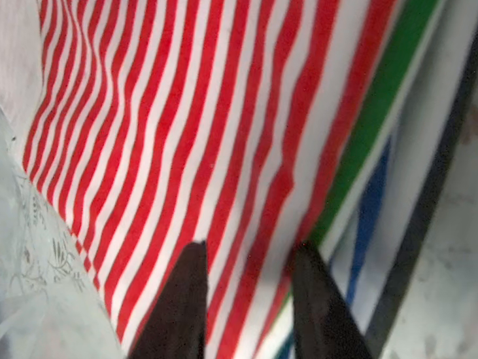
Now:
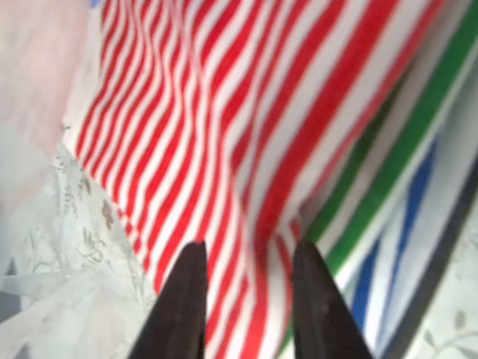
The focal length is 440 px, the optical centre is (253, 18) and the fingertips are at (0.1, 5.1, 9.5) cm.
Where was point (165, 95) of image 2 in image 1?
[106, 101]
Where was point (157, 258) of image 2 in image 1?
[105, 279]
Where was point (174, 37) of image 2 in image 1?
[114, 36]
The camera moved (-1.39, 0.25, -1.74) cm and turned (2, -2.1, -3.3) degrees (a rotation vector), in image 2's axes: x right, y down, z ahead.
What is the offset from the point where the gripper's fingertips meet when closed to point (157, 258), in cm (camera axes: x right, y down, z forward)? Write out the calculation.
Same point in image 1: (105, 279)
Lens distortion: small
With the camera's turn undone = (105, 279) rotated by (-2, 2.1, 3.3) degrees = (105, 288)
Disparity in x = 105 - 157 = -52 px
Pixels from centre = 105 - 253 = -148 px
Depth = (focal length * move right - pixels from centre * move ahead) / disparity = (440 * (-1.39) - (-148) * (-1.74)) / (-52) = (-611.6 - 257.52) / (-52) = -869.12 / (-52) = 16.7 cm
Right of the camera ~ -3.6 cm
Down from the camera ~ 8.5 cm
From the fingertips = (right, down, depth) - fingertips = (-3.6, 8.5, 16.7) - (0.1, 5.1, 9.5) = (-3.7, 3.4, 7.2) cm
Would the fingertips close on that exact spot? no
